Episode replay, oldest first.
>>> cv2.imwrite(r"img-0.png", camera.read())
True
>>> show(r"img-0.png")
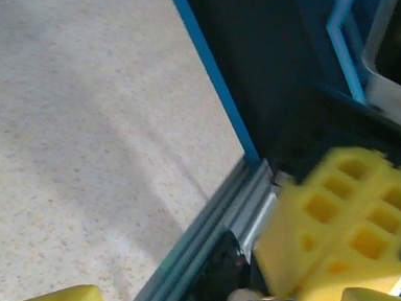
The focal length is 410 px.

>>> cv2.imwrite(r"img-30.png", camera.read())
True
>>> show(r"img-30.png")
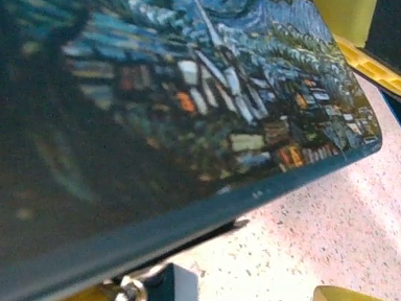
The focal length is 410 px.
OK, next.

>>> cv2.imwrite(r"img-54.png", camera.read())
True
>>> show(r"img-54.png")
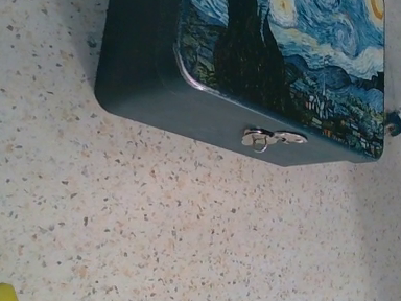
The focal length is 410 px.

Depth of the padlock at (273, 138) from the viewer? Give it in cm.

22.4 centimeters

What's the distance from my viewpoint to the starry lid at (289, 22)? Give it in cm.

20.7 centimeters

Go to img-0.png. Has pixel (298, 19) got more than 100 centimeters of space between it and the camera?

Nope

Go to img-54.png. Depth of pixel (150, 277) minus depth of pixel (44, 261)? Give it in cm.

3.6 centimeters

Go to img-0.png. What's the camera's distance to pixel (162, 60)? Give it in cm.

60.6 centimeters

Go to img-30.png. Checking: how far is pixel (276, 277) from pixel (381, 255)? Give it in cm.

13.2 centimeters

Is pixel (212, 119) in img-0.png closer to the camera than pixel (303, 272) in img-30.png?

Nope

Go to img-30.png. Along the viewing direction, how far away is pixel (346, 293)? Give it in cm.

8.2 centimeters

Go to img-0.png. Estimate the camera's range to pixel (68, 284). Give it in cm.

39.0 centimeters

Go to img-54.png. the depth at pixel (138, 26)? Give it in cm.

18.6 centimeters

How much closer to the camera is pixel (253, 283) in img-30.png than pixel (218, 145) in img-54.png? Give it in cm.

10.3 centimeters

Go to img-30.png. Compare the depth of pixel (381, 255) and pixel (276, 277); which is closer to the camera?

Pixel (276, 277)

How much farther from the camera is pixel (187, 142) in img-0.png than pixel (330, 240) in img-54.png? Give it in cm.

26.3 centimeters

